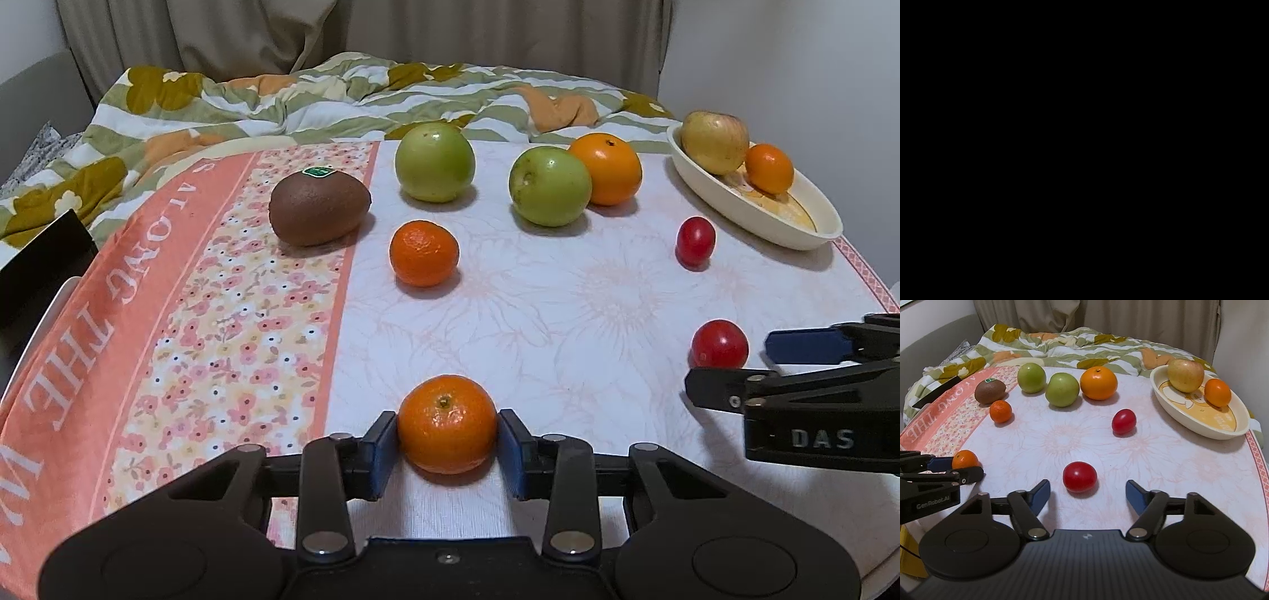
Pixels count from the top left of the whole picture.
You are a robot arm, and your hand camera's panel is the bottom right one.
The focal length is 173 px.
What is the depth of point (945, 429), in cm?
24.3
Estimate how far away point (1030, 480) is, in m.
0.179
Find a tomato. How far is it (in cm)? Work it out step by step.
Location: (1080, 476)
Edges: (1062, 477), (1097, 477)
Size in pixels = 1097 - 1062 = 35 px
True size: about 3.3 cm
Distance from the camera = focal length * true size / size in pixels = 173 * 3.3 / 35 = 16.3 cm
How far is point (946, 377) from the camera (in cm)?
70.9
